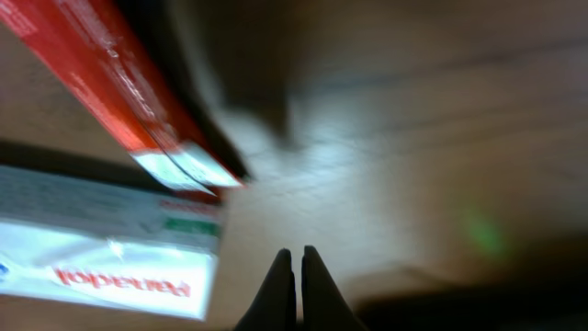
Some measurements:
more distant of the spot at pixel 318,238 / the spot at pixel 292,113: The spot at pixel 318,238
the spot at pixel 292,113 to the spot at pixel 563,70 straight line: 9.4 cm
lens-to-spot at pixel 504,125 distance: 11.2 cm
